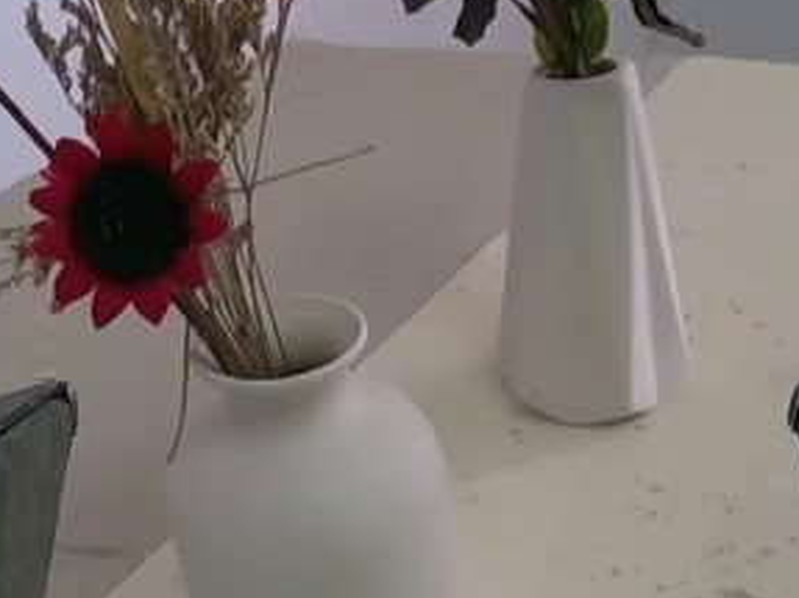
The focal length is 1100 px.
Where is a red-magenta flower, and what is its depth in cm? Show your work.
Pixel: (129, 223)
Endpoints: (45, 184), (202, 262)
Size in the image = sqrt((202 - 45)^2 + (262 - 184)^2) = 175 px
True size ≈ 3.7 cm
Distance = focal length * true size / size in the image = 1100 * 3.7 / 175 = 23.3 cm
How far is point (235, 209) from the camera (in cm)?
26.3
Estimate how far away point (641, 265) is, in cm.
43.0
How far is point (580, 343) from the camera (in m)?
0.44
